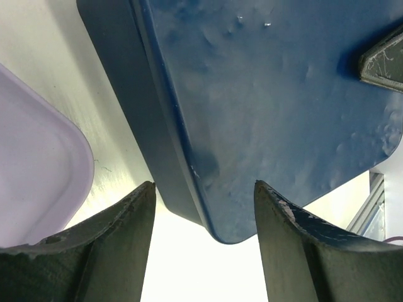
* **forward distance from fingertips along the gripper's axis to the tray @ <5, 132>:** 1.6 centimeters
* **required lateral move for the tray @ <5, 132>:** left
